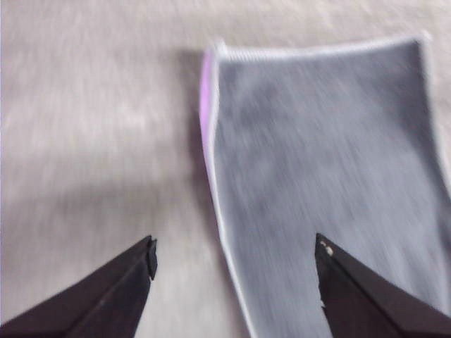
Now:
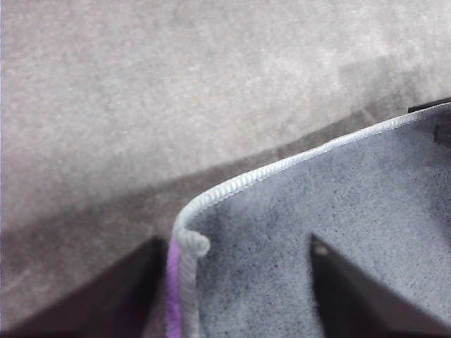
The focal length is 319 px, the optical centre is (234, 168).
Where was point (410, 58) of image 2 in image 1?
[391, 19]
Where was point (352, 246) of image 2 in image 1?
[330, 126]
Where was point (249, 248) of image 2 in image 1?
[254, 102]
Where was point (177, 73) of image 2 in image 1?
out of view
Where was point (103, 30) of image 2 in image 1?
out of view
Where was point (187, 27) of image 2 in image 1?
out of view
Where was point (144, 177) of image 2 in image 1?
[193, 44]
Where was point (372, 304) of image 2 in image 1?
on the gripper
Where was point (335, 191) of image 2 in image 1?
[319, 88]
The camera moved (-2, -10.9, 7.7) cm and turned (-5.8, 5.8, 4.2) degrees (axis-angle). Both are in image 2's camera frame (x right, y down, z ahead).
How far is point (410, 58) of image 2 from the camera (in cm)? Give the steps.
In image 1: (391, 19)
Lens distortion: small
With the camera's turn undone = (391, 19) rotated by (5.8, -5.8, -4.2) degrees = (348, -25)
Shift in y = -25 − 58 = -83 px
Pixels from centre = -25 − 168 = -193 px
Depth = (focal length × move down − pixels from centre × move ahead) / shift = (319 × (-10.9) − (-193) × 7.7) / (-83) = (-3477.1 − (-1486.1)) / (-83) = -1991 / (-83) = 24.0 cm
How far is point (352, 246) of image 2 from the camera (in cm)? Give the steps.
In image 1: (330, 126)
Lens distortion: small
With the camera's turn undone = (330, 126) rotated by (5.8, -5.8, -4.2) degrees = (293, 88)
Shift in y = 88 − 246 = -158 px
Pixels from centre = 88 − 168 = -80 px
Depth = (focal length × move down − pixels from centre × move ahead) / shift = (319 × (-10.9) − (-80) × 7.7) / (-158) = (-3477.1 − (-616)) / (-158) = -2861.1 / (-158) = 18.1 cm
